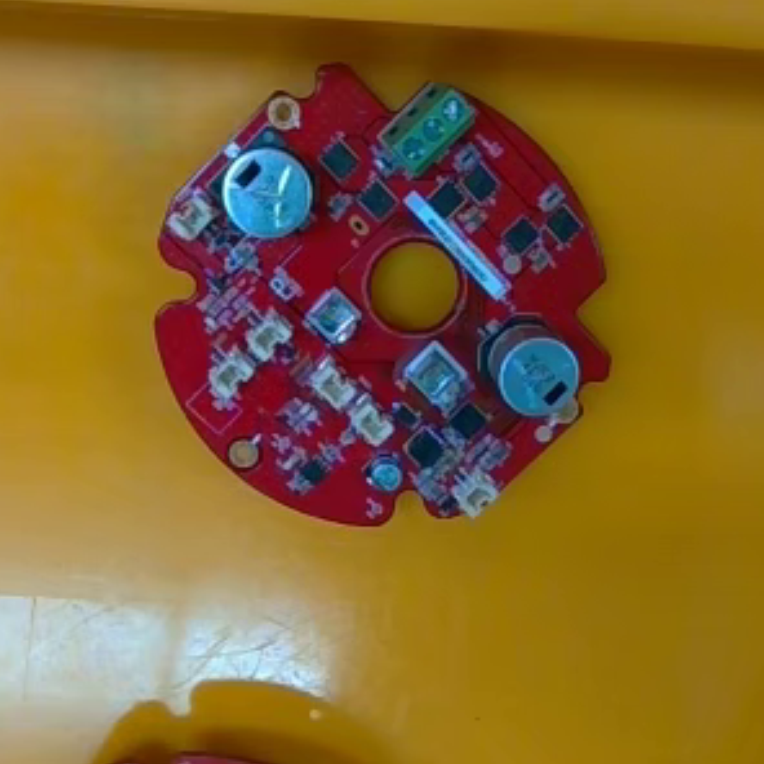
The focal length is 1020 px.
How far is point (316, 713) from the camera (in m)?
0.265
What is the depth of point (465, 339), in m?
0.214
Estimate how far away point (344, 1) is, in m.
0.133
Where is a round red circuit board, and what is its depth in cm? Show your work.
Position in the image: (292, 367)
Opposite edges: (222, 460), (536, 146)
Size in pixels = sqrt((536 - 222)**2 + (460 - 146)**2) = 444 px
True size ~ 9.1 cm
Distance = focal length * true size / size in pixels = 1020 * 9.1 / 444 = 20.9 cm
